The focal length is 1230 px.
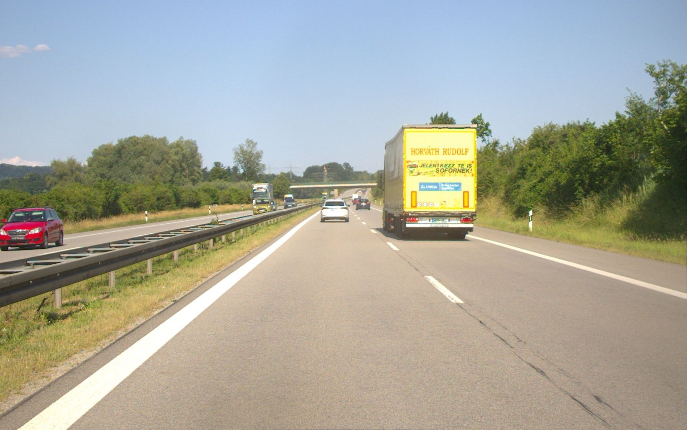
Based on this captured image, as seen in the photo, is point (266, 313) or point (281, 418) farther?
point (266, 313)

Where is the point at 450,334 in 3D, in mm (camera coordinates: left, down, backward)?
(-1190, 1345, -13375)

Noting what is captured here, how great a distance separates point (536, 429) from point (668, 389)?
2093 mm

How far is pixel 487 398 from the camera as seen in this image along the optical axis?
920 centimetres

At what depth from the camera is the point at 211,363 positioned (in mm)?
11012

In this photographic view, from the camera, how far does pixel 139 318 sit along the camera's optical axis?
1501cm

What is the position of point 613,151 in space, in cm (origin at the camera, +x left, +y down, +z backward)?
(-1262, -273, -5683)

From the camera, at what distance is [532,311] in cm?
1619

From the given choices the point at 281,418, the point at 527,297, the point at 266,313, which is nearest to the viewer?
the point at 281,418

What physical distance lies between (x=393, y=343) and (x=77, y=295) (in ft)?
21.5

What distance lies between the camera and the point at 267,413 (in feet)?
28.1

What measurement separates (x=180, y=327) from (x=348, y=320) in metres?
2.09

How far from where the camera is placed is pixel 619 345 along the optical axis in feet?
41.2

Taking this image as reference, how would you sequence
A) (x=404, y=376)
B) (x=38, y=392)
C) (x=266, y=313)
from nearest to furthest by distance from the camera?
(x=38, y=392) < (x=404, y=376) < (x=266, y=313)

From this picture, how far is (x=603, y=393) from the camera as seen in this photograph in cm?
948

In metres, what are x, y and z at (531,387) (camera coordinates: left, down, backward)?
(-1.52, 1.40, -9.83)

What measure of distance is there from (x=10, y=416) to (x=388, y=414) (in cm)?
260

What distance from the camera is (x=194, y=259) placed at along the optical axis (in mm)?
26996

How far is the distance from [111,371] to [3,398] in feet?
5.19

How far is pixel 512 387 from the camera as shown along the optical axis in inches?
385

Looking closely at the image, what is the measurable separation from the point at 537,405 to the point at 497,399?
0.37 meters

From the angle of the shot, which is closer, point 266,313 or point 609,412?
point 609,412
